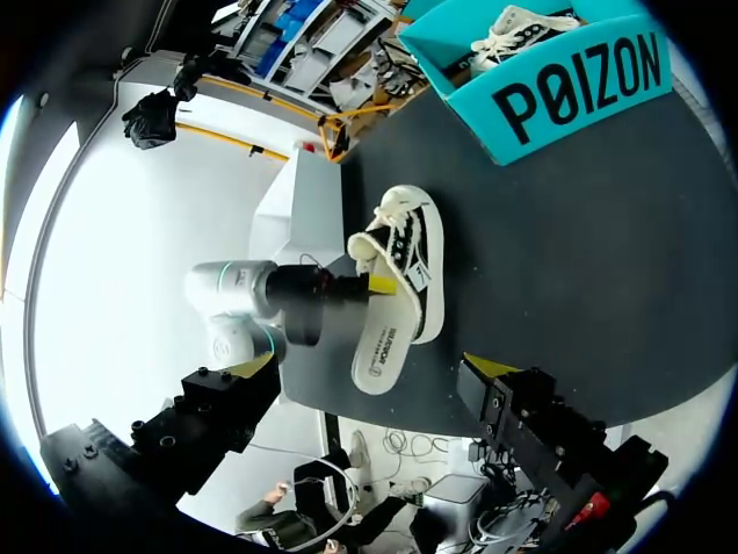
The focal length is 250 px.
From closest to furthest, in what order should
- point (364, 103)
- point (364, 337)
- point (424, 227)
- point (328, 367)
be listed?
1. point (364, 337)
2. point (424, 227)
3. point (328, 367)
4. point (364, 103)

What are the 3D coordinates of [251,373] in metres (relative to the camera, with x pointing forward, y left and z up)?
(0.084, 0.046, -0.038)

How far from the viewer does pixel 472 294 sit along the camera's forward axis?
0.315m

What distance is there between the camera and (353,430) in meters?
1.548

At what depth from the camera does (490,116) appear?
0.212 m

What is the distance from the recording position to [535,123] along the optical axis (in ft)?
0.676

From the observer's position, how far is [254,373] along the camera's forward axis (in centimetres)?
8.5

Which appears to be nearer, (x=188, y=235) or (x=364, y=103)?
(x=188, y=235)

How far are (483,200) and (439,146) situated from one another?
15.2 cm

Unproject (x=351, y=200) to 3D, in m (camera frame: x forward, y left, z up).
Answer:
(0.588, 0.045, 0.190)

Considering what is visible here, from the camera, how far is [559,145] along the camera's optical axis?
222 millimetres

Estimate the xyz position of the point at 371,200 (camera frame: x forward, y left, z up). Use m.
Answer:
(0.522, -0.006, 0.168)

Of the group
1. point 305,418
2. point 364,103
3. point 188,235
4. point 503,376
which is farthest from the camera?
point 364,103

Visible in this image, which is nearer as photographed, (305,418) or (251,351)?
(251,351)

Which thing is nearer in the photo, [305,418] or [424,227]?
[424,227]

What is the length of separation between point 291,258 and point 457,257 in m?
0.377

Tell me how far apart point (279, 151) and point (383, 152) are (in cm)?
214.5

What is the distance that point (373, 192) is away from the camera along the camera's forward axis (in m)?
0.524

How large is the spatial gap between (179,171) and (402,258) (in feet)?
6.403

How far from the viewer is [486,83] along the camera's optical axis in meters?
0.169

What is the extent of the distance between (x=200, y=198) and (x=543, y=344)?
6.523ft

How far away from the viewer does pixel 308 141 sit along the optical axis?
6.945 feet

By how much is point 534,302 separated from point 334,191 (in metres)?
0.532
